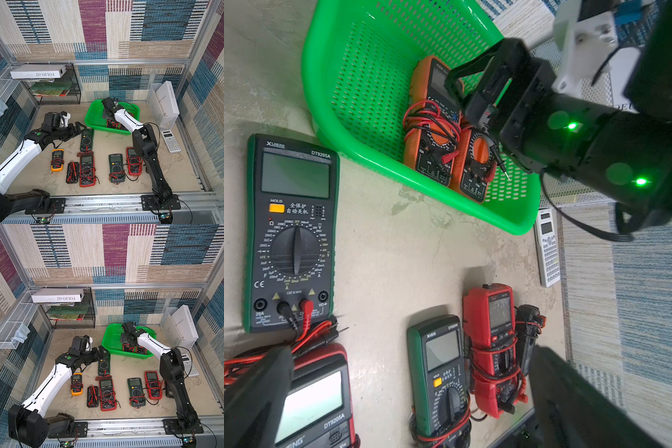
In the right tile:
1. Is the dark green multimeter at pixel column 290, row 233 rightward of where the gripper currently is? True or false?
false
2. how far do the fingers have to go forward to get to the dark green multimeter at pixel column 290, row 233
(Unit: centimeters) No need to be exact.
14 cm
